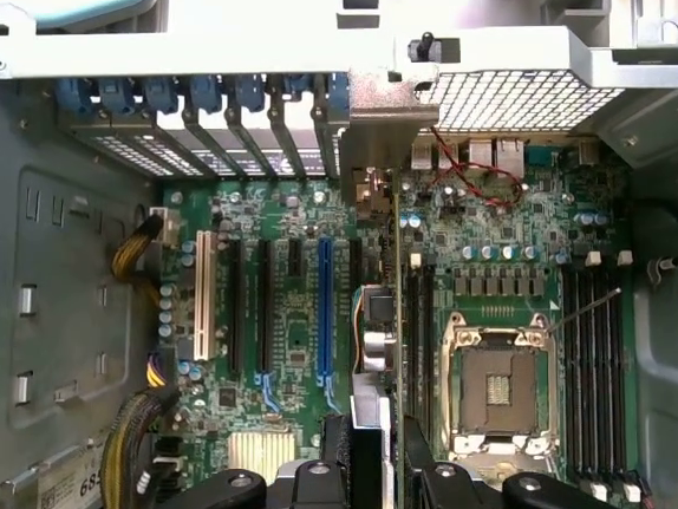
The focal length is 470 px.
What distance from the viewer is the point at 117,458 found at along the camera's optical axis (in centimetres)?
23.3

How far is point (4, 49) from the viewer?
178mm

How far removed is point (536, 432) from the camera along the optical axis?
0.304 metres

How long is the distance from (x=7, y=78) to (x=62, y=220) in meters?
0.072

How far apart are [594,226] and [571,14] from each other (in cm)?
14.0

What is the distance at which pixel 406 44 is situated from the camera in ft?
0.573

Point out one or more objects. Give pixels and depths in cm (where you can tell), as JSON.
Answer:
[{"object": "CPU socket", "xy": [495, 386], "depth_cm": 31.0}, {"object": "gpu", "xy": [376, 324]}]

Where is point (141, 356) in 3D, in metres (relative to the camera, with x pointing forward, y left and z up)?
(0.310, 0.133, -0.068)

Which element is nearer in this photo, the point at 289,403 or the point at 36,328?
the point at 36,328

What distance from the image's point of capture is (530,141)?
29.9cm

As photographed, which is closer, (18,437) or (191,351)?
(18,437)

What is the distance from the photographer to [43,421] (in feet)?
0.697

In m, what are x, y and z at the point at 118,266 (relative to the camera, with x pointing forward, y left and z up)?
(0.257, 0.123, -0.007)

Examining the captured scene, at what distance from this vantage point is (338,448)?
0.112 meters

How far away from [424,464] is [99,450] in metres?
0.234

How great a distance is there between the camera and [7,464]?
7.52 inches

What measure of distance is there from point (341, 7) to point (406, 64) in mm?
165

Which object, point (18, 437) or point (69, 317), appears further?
point (69, 317)
